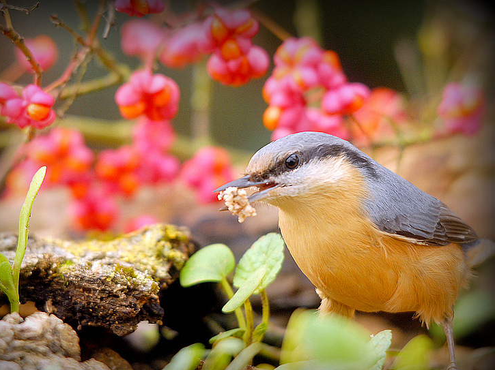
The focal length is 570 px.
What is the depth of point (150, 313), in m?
0.156
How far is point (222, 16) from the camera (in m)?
0.162
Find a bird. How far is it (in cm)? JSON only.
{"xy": [364, 232], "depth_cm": 15.5}
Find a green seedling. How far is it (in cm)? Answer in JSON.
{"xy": [243, 281], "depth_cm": 16.2}
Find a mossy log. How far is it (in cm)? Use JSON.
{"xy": [94, 275], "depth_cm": 15.1}
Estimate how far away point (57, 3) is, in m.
0.156
